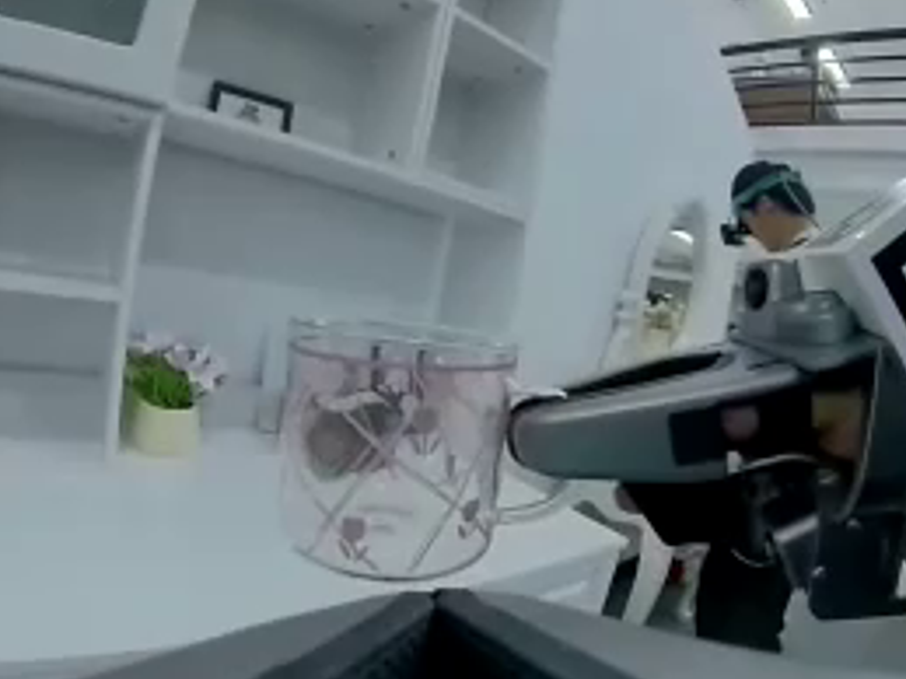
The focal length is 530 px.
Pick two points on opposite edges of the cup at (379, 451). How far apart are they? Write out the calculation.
True size ~ 7.6 cm
Endpoints: (282, 445), (498, 459)
Size in the image = sqrt((498 - 282)**2 + (459 - 445)**2) = 216 px
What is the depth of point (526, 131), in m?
1.050
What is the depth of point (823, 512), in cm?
15.9
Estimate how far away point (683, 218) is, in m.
1.869
